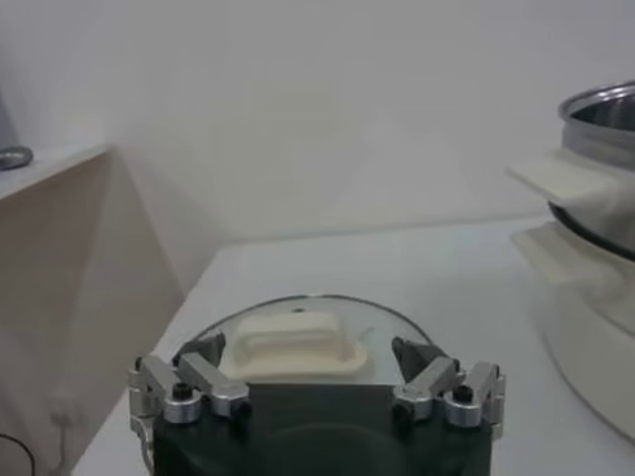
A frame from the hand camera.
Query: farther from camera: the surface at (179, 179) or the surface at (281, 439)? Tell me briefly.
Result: The surface at (179, 179) is further away.
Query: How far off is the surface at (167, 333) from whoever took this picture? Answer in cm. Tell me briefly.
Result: I'd say 51.9 cm.
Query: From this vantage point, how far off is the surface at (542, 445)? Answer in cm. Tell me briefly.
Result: The camera is 32.6 cm from the surface at (542, 445).
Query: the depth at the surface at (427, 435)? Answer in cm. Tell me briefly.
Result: The camera is 13.9 cm from the surface at (427, 435).
